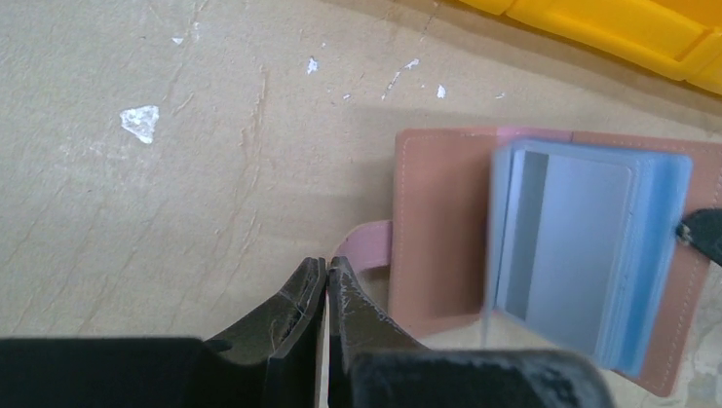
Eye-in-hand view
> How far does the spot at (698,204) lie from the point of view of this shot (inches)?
About 6.4 inches
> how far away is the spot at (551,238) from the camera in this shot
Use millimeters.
About 178 millimeters
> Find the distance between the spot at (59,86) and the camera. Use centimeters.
About 17.7 centimeters
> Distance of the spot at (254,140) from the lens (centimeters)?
About 20.1 centimeters
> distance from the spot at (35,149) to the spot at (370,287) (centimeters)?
About 16.4 centimeters
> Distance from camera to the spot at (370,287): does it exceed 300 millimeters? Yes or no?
No
